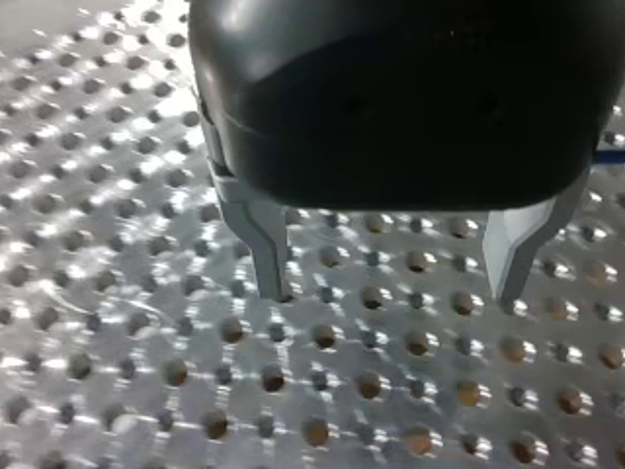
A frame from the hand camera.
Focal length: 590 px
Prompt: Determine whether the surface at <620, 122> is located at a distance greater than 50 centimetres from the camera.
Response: no

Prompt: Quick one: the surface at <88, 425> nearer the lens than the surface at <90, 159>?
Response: yes

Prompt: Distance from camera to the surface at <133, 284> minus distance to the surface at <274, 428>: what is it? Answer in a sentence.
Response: Compared with the surface at <274, 428>, the surface at <133, 284> is farther from the lens by 2.7 centimetres.

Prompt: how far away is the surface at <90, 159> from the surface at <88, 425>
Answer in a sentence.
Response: A straight line from the surface at <88, 425> to the surface at <90, 159> would be 9.7 centimetres long.

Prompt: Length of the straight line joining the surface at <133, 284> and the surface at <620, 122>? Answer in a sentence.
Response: The Euclidean distance from the surface at <133, 284> to the surface at <620, 122> measures 18.3 centimetres.

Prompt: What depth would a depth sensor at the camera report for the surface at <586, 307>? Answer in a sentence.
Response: From the viewpoint of this photo, the surface at <586, 307> is 17.8 centimetres away.

